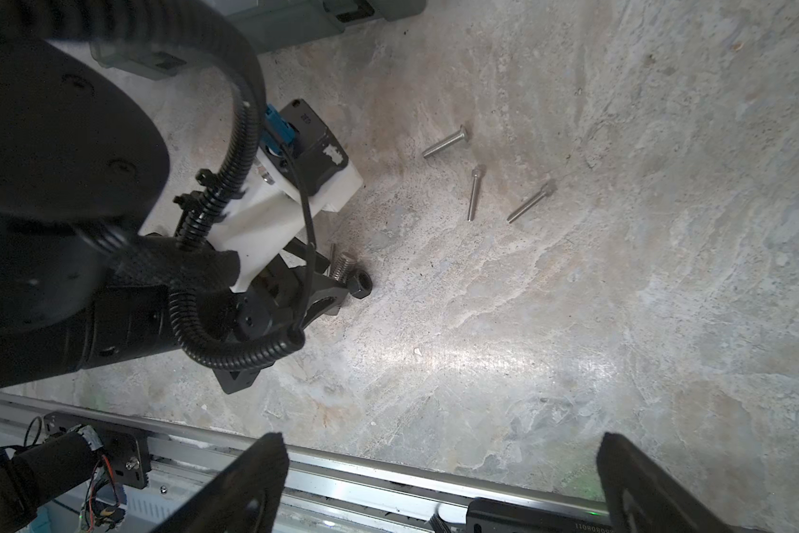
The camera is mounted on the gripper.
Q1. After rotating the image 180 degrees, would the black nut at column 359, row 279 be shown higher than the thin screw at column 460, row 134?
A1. Yes.

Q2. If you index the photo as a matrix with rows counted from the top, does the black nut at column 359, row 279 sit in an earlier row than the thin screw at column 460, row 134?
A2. No.

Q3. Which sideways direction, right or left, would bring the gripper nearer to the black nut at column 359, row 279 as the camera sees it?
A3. Left.

